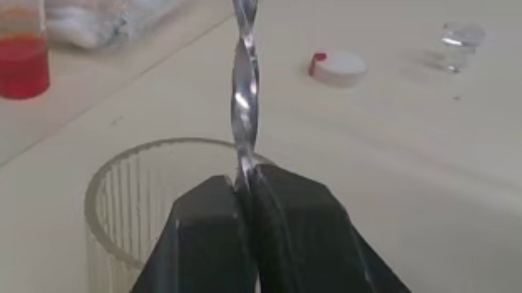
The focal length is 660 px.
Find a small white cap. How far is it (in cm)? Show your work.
Pixel: (342, 69)
Opposite edges: (308, 68), (365, 68)
Size in pixels = 365 - 308 = 57 px
Actual size ≈ 3.8 cm
Depth = focal length · actual size / size in pixels = 660 · 3.8 / 57 = 44.0 cm
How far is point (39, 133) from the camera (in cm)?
38.9
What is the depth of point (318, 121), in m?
0.406
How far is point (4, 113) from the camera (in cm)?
40.6
